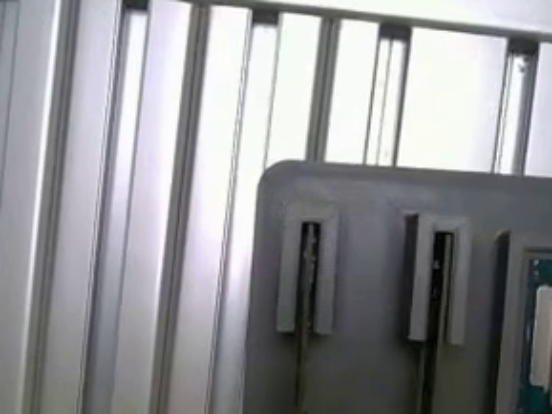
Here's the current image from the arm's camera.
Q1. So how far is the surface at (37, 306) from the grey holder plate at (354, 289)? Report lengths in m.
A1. 0.098 m.

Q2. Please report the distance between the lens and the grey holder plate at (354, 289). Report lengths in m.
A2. 0.223 m.

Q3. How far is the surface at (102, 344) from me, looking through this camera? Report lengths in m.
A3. 0.233 m.

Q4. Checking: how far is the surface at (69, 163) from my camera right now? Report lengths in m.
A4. 0.238 m.

